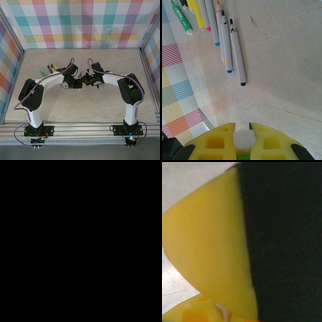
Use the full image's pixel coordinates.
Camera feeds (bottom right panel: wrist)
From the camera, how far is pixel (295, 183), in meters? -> 0.031 m
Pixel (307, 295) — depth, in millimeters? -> 38 mm
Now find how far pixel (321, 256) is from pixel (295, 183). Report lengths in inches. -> 0.6 in
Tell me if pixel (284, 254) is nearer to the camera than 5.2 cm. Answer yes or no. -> Yes
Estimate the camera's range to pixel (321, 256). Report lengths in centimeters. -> 3.5 cm
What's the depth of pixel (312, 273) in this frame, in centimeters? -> 3.6 cm
